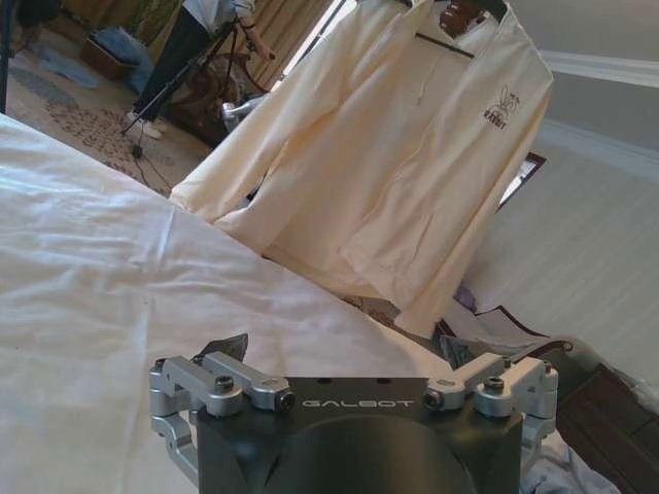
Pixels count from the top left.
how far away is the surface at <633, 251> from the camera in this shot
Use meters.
3.27m

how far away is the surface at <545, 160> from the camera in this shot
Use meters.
4.38m

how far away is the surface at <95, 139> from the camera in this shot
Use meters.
2.37m

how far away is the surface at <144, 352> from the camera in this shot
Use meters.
0.47m

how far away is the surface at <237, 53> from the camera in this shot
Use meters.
4.42m

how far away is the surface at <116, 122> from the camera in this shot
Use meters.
2.80m

